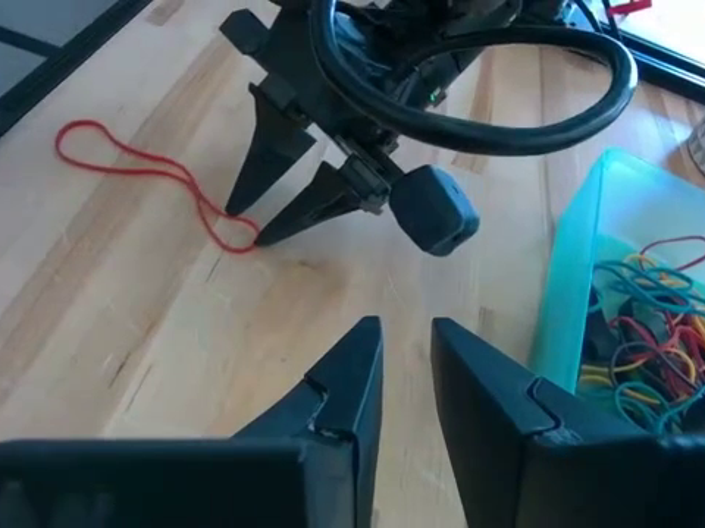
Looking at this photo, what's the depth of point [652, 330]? 0.294 m
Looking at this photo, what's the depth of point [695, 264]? 0.371 m
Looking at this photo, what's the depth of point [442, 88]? 0.266 m
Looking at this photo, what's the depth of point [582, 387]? 0.284 m
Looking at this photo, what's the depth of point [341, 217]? 0.327 m
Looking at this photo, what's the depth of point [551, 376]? 0.247 m
